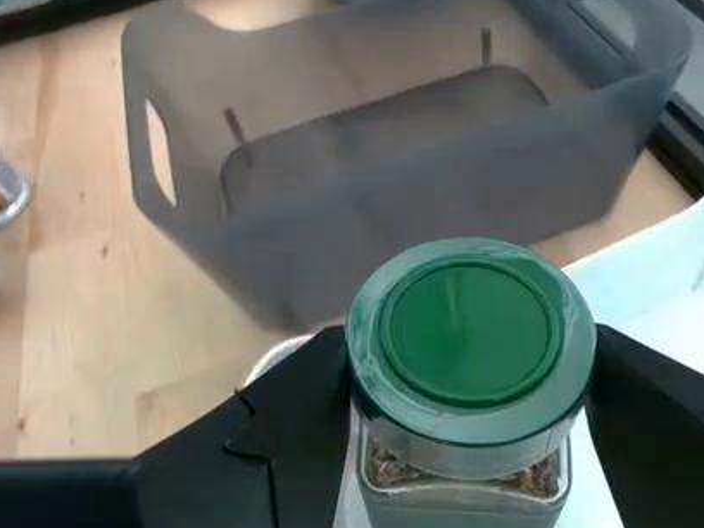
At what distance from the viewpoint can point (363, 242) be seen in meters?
0.197

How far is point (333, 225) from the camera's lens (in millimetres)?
185

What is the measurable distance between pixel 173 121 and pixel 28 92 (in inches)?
7.19

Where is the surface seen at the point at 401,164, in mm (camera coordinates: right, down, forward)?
(15, -30, 170)

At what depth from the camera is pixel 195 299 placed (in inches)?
9.97

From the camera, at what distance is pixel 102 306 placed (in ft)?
0.856

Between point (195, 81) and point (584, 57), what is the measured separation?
183 millimetres

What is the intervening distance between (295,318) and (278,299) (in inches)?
0.68

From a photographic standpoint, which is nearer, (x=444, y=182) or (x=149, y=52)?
(x=444, y=182)

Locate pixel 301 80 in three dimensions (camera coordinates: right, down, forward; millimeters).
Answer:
(-26, -95, 290)

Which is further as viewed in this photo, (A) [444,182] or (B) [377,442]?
(A) [444,182]

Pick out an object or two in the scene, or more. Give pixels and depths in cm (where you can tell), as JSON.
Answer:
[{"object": "green-lidded spice jar", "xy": [471, 368], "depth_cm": 8.9}, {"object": "grey bin", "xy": [392, 163]}]

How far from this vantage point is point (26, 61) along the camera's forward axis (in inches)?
15.58

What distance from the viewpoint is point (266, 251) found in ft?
0.608

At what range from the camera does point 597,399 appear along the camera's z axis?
9.0 cm

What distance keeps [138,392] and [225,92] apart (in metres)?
0.145

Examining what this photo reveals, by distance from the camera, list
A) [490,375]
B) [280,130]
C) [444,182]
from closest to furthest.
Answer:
[490,375] < [444,182] < [280,130]

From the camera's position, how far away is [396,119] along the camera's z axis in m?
0.296
